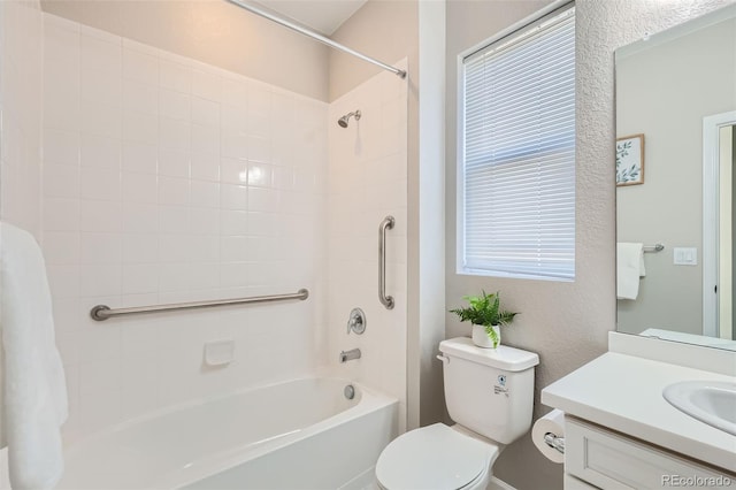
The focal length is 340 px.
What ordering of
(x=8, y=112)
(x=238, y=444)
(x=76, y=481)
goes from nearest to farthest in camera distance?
(x=8, y=112)
(x=76, y=481)
(x=238, y=444)

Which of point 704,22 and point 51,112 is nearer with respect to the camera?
point 704,22

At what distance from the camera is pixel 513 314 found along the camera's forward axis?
1517mm

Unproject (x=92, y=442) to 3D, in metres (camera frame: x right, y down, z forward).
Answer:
(-1.20, 0.86, 1.48)

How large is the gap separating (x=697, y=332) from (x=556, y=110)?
97 centimetres

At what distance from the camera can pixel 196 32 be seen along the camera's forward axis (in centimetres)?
184

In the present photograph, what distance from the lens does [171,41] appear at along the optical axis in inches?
69.5

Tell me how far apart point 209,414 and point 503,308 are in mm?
1606

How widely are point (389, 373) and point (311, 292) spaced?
29.8 inches

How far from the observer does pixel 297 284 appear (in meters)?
2.20

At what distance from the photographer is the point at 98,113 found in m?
1.56

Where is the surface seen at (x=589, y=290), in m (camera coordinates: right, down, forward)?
(0.85, 0.18, 1.31)

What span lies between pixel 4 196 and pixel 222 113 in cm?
111

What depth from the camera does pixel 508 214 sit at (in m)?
1.64

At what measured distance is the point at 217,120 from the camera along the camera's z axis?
6.22 ft

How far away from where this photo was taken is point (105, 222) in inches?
62.2

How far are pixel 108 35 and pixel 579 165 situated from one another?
217cm

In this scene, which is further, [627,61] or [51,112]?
[51,112]

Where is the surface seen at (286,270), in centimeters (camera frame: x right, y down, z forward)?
(-52, 16, 216)

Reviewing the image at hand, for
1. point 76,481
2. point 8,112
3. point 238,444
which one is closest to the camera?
point 8,112

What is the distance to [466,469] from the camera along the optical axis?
124 centimetres

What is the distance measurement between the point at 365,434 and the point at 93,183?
1719 millimetres

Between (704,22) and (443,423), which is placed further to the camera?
(443,423)
